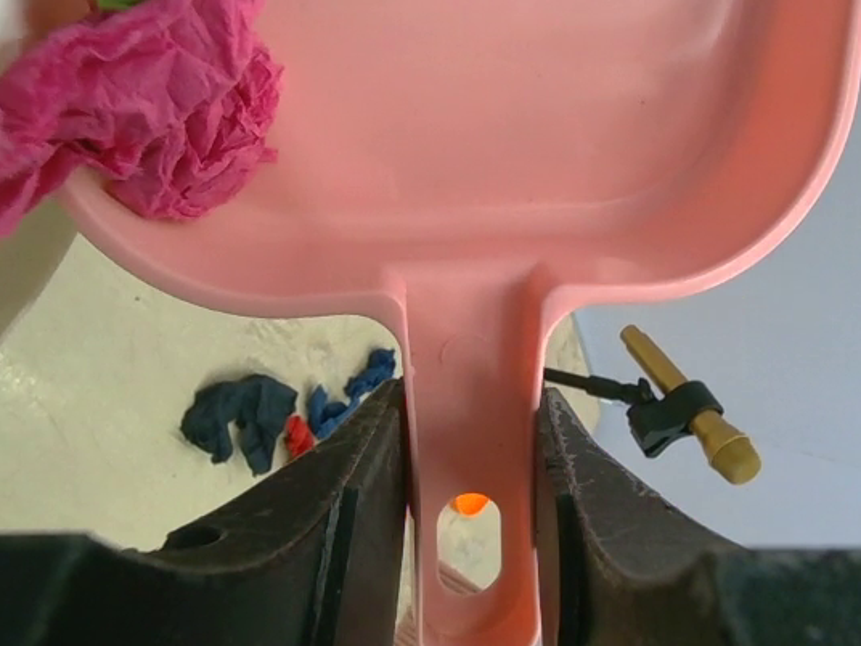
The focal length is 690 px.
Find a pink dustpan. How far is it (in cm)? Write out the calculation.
Position in the image: (561, 129)
Edges: (262, 16), (694, 292)
Apparent size = √((694 − 262)² + (292 − 16)²) = 513 px
Actual size ≈ 9.6 cm
Distance = focal length × actual size / apparent size = 690 × 9.6 / 513 = 12.9 cm
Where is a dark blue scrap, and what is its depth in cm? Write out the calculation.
Position in the image: (249, 402)
Edges: (218, 462), (254, 374)
Apparent size = √((254 − 218)² + (462 − 374)²) = 95 px
Actual size ≈ 6.4 cm
Distance = focal length × actual size / apparent size = 690 × 6.4 / 95 = 46.5 cm
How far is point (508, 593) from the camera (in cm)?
13.9
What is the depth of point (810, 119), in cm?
12.5
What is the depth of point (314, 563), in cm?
6.5
